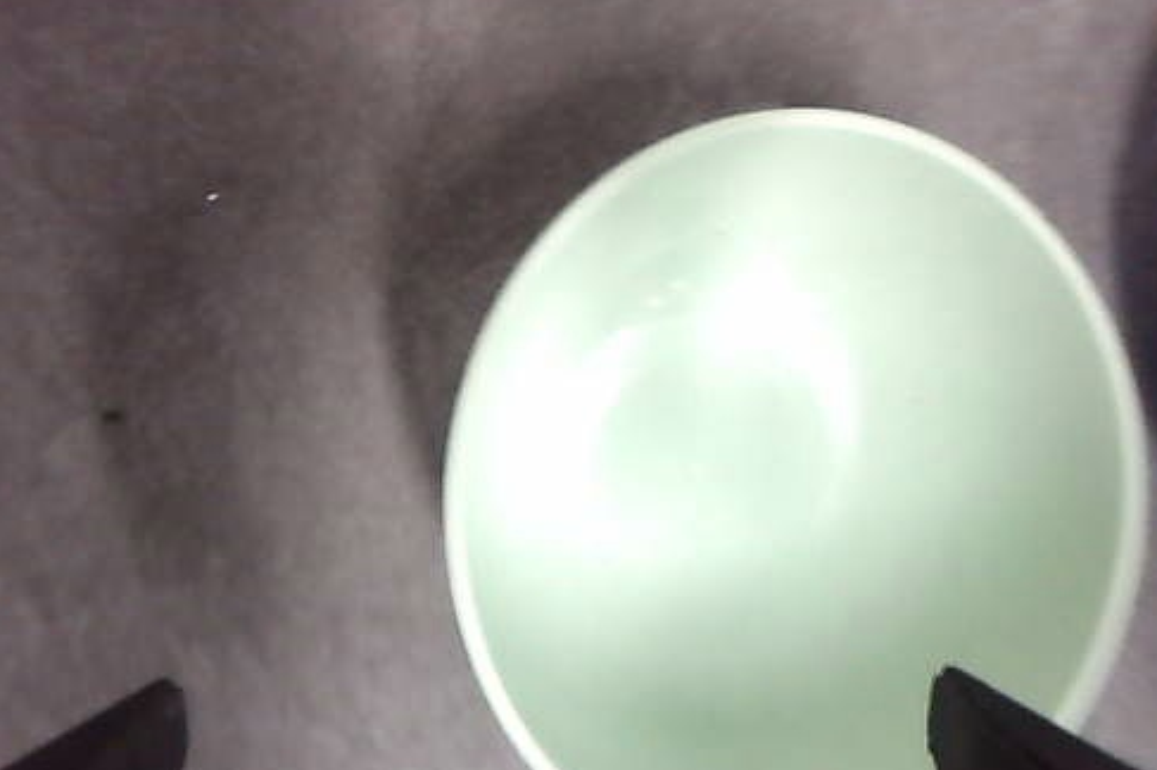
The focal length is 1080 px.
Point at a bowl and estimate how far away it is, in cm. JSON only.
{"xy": [794, 493], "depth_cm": 24.2}
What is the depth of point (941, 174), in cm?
19.9
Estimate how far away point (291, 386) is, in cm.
21.9
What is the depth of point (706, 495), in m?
0.24
